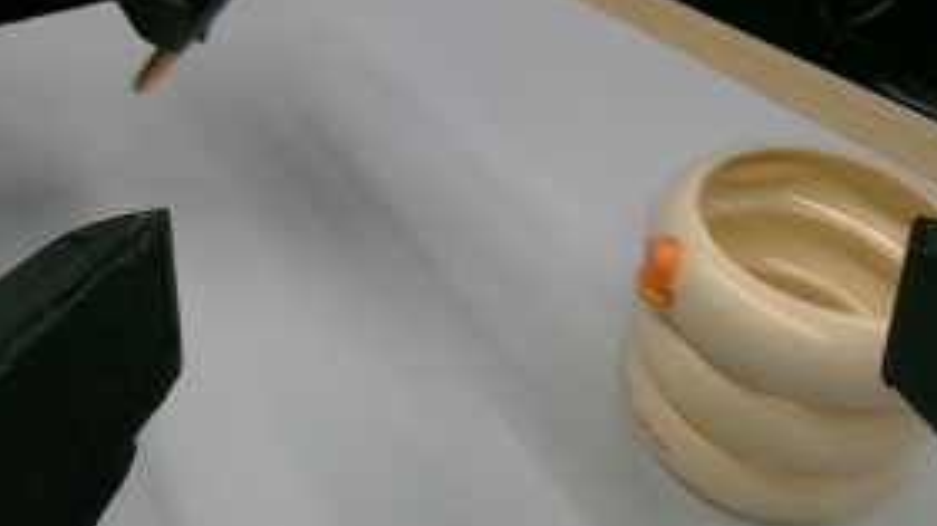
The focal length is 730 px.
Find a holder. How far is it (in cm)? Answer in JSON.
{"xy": [771, 330], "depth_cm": 19.6}
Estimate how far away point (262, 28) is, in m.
0.54
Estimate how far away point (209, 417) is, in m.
0.28
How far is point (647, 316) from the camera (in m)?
0.24
